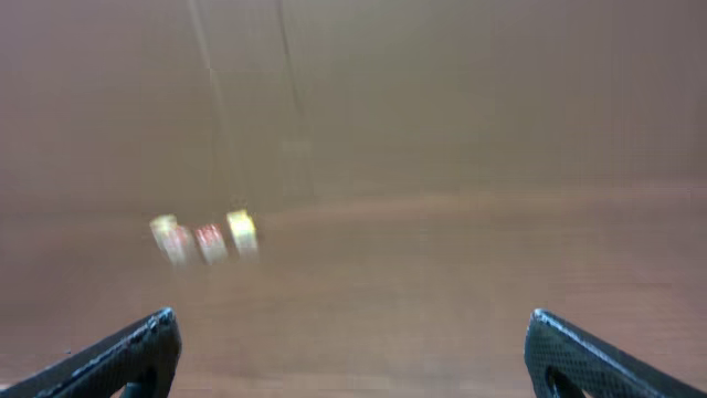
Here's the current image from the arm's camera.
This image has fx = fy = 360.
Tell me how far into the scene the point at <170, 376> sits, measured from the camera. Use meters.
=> The depth is 0.091 m.
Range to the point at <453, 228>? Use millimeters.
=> It's roughly 508 mm from the lens.
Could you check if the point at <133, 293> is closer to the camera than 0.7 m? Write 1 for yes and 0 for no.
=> 1
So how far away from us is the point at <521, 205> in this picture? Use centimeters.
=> Approximately 54.8 cm.
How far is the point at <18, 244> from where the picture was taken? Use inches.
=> Estimated at 25.5 in.
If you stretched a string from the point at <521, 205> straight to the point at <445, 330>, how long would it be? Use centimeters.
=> About 29.3 cm.
